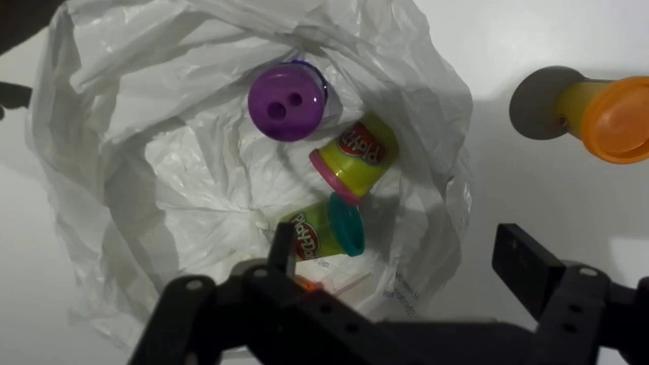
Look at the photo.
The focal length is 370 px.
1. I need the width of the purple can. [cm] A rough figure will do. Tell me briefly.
About 5 cm across.
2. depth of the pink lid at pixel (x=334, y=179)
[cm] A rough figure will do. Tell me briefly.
I'd say 24 cm.
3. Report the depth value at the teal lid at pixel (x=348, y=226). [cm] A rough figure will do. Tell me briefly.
Depth: 26 cm.
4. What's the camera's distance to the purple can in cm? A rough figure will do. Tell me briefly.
22 cm.
